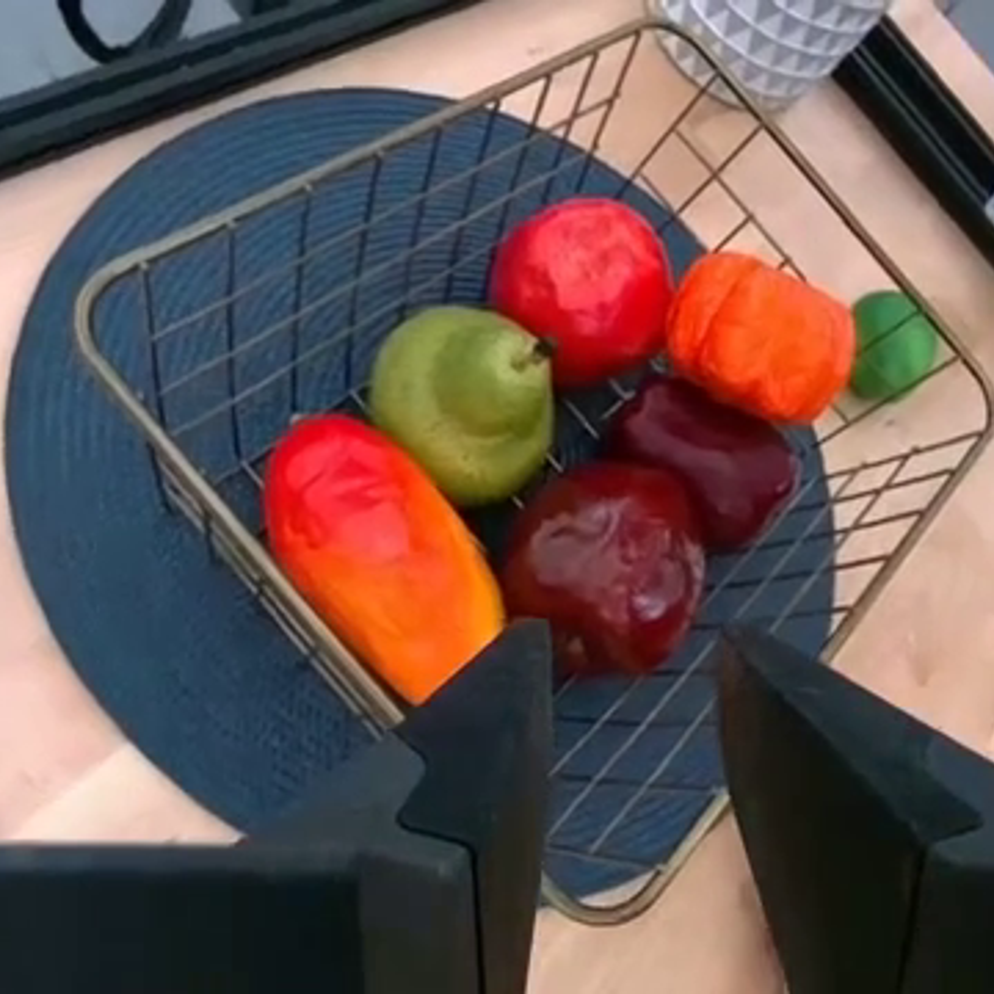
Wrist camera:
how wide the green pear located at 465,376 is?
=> 8 centimeters
